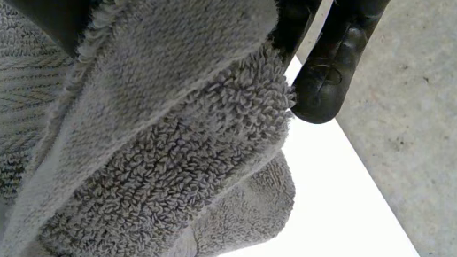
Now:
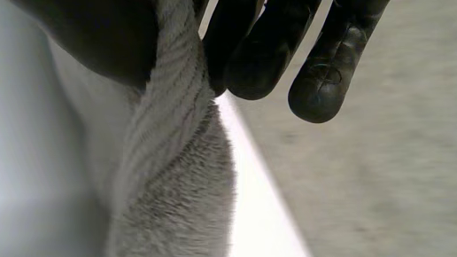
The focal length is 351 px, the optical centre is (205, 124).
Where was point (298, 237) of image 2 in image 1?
[415, 251]
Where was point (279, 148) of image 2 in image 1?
[387, 156]
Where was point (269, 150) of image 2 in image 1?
[375, 158]
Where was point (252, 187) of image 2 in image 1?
[367, 199]
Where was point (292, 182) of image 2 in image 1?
[404, 191]
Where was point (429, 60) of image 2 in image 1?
out of view
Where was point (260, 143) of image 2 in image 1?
[364, 151]
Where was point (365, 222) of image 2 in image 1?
out of view
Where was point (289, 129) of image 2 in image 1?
[398, 136]
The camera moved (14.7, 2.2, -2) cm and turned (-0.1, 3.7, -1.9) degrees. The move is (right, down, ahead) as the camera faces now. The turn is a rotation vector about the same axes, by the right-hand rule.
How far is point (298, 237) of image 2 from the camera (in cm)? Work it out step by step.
Match in image 1: (415, 251)
Lens distortion: small
With the camera's turn undone = (415, 251) rotated by (0.1, -3.7, 1.9) degrees = (381, 252)
Disparity in x = 381 - 298 = 83 px
Pixels from centre = 381 - 205 = 176 px
Depth = (focal length × move right - pixels from centre × move ahead) / disparity = (351 × 14.7 - 176 × (-2)) / 83 = (5159.7 - (-352)) / 83 = 5511.7 / 83 = 66.4 cm
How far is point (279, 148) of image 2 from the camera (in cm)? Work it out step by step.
Match in image 1: (387, 156)
Lens distortion: small
With the camera's turn undone = (387, 156) rotated by (0.1, -3.7, 1.9) degrees = (358, 160)
Disparity in x = 358 - 279 = 79 px
Pixels from centre = 358 - 205 = 153 px
Depth = (focal length × move right - pixels from centre × move ahead) / disparity = (351 × 14.7 - 153 × (-2)) / 79 = (5159.7 - (-306)) / 79 = 5465.7 / 79 = 69.2 cm
